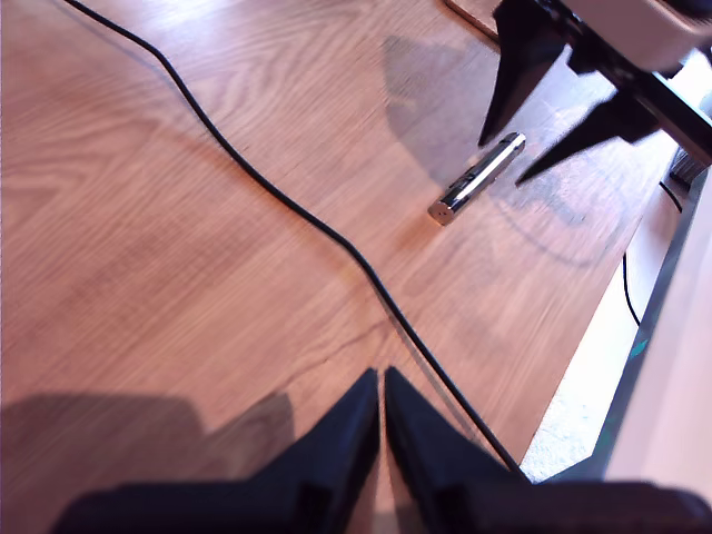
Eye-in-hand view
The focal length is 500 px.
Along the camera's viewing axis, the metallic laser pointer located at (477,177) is 33.6 cm out.
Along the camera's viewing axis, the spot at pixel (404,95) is 38.8 cm out.
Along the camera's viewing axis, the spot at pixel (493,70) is 44.1 cm out.
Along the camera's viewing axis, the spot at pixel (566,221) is 36.5 cm out.
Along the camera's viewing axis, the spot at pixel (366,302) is 28.1 cm out.
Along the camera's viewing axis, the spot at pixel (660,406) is 29.9 cm out.
